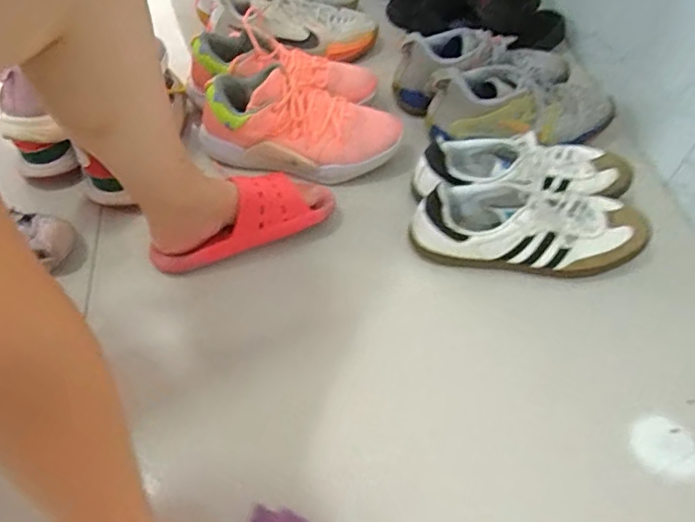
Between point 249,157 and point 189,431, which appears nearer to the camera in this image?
point 189,431

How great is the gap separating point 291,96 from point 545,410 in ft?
1.696

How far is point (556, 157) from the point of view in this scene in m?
0.821

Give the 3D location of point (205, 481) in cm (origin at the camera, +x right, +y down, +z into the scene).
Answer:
(-14.5, 22.0, 60.6)

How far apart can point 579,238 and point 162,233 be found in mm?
534

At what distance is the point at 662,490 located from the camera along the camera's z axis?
635mm

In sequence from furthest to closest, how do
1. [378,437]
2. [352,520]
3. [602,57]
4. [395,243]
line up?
[602,57]
[395,243]
[378,437]
[352,520]

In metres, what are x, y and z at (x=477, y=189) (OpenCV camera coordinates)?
(0.173, -0.098, 0.776)

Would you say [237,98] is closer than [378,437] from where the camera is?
No

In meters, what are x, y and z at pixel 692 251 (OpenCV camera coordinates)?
(0.475, -0.018, 0.824)

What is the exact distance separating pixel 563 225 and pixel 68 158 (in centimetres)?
67.9

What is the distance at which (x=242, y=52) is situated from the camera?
2.774 feet

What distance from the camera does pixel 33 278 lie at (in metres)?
0.311

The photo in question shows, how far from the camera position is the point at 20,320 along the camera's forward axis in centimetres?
30.2

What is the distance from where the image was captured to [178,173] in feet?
2.070

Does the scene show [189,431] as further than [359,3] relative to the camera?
No

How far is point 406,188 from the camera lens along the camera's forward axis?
86.8 centimetres

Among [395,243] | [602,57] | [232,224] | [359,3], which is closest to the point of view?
[232,224]

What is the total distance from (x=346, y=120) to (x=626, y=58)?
19.69 inches

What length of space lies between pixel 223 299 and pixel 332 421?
0.697ft

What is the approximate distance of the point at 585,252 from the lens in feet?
2.500

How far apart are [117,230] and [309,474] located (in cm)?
41.3

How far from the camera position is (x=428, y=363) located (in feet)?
2.384
